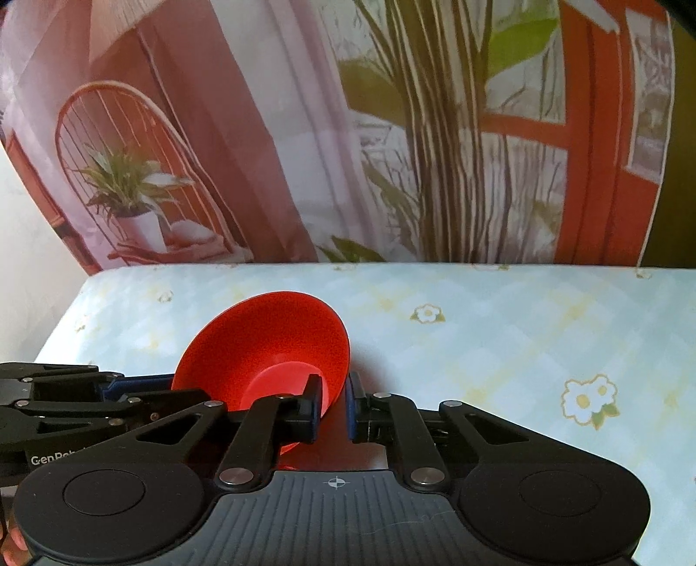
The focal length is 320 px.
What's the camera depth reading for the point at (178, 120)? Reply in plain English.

Around 31 cm.

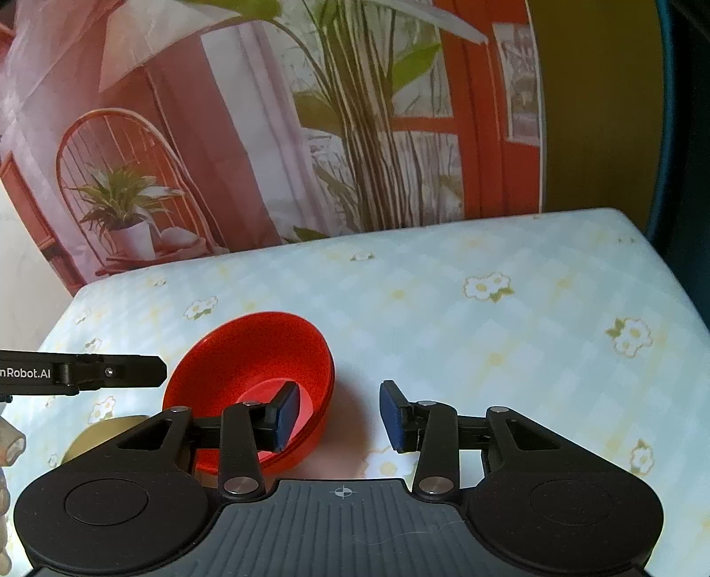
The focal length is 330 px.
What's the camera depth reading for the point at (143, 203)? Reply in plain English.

Around 52 cm.

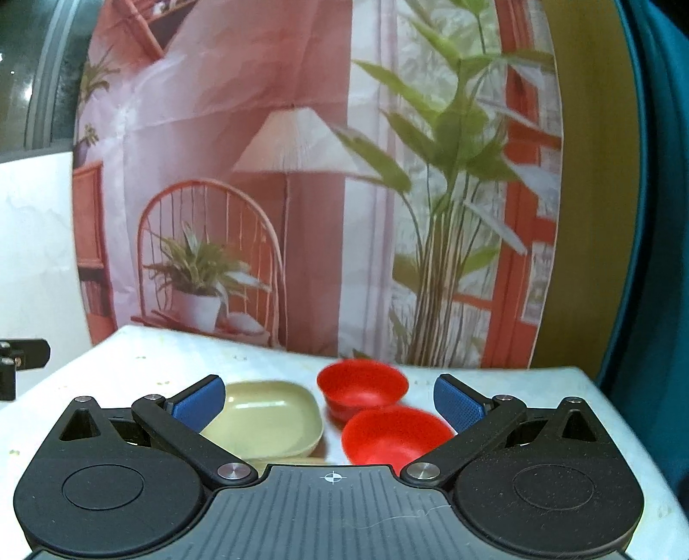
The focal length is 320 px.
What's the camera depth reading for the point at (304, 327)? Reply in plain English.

Around 66 cm.

